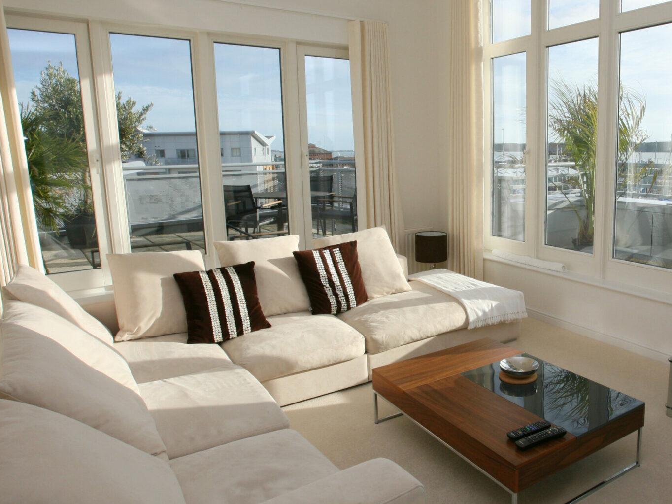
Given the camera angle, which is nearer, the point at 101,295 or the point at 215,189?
the point at 101,295

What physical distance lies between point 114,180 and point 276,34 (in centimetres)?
179

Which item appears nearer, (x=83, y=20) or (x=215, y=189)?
(x=83, y=20)

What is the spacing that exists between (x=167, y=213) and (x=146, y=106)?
85 cm

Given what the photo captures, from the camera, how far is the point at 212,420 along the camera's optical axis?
7.16 feet

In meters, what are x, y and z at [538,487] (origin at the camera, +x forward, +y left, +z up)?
(2.37, -0.89, -1.04)

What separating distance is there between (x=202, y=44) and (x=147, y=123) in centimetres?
77

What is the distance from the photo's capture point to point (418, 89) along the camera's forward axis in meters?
5.22

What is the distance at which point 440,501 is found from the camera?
2.29 meters

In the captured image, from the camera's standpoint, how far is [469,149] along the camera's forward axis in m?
4.89

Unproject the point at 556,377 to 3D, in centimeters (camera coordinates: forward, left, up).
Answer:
(271, -111, -63)

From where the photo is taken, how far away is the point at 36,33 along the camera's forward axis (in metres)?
3.66

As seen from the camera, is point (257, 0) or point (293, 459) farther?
point (257, 0)

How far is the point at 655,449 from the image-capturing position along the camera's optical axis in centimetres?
263

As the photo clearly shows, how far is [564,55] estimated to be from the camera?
4196mm

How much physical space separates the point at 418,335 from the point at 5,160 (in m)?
2.94

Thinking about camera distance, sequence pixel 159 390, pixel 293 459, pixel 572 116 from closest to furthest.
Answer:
pixel 293 459 < pixel 159 390 < pixel 572 116

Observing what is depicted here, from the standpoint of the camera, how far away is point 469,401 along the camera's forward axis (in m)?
2.49

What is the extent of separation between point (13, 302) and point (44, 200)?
67.6 inches

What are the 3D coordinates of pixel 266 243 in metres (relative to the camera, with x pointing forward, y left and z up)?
(3.72, 0.49, 0.06)

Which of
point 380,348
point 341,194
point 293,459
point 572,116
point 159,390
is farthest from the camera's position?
point 341,194

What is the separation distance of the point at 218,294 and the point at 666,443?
2517 mm

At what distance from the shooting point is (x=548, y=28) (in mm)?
4287
